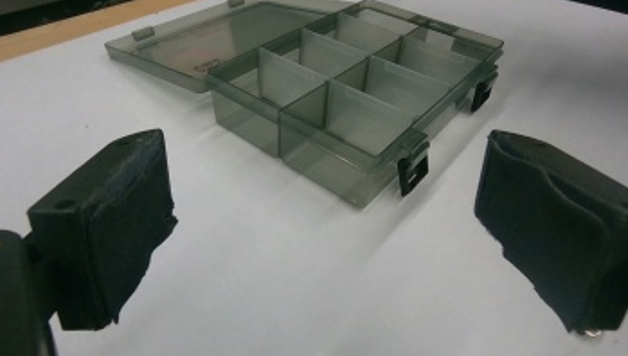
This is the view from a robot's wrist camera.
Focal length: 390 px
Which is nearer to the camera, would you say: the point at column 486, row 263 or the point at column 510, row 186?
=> The point at column 510, row 186.
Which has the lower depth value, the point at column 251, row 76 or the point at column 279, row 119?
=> The point at column 279, row 119.
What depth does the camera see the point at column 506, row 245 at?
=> 91 mm.
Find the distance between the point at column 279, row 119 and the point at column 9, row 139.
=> 185 mm.
